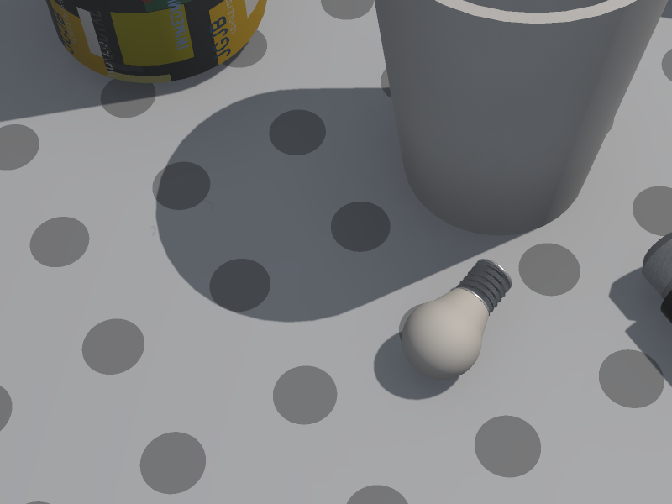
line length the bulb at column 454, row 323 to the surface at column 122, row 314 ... 10 cm.
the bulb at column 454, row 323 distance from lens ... 33 cm.
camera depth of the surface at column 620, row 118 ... 38 cm.
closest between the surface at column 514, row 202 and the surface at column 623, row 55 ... The surface at column 623, row 55.
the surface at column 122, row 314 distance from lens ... 35 cm.
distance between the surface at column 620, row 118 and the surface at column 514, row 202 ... 6 cm.
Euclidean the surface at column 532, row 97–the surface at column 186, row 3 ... 12 cm.
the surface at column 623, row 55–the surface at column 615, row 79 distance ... 1 cm.
